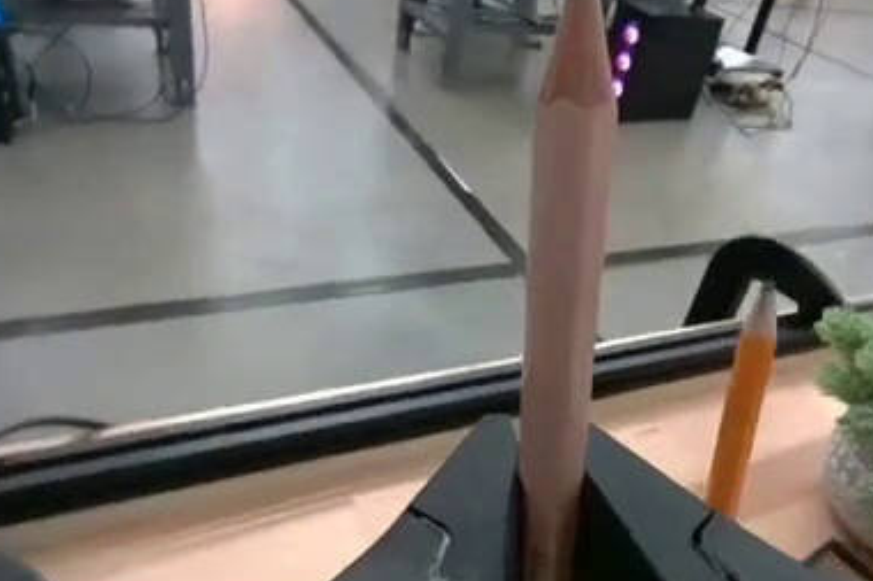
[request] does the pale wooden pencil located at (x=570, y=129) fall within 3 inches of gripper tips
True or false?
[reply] True.
